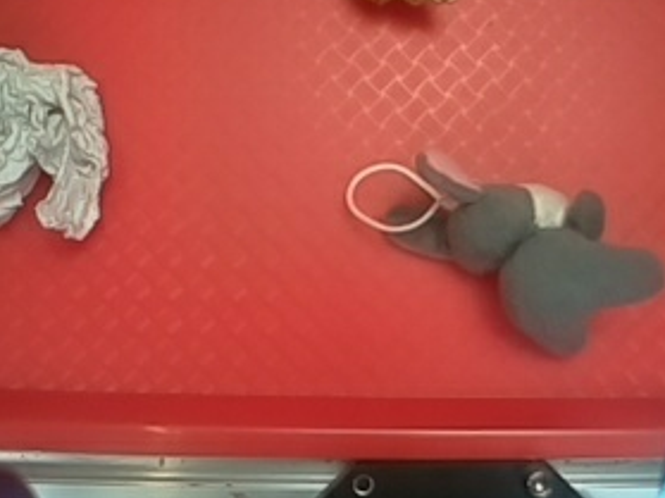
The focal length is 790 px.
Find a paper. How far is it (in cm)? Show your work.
Location: (36, 115)
Edge pixels: (3, 222), (26, 59)
Size in pixels = sqrt((26 - 3)**2 + (222 - 59)**2) = 165 px
Physical size ~ 5.6 cm
Distance from the camera = focal length * physical size / size in pixels = 790 * 5.6 / 165 = 26.8 cm
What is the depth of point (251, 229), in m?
0.277
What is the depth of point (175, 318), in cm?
27.4
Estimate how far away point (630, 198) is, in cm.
28.2
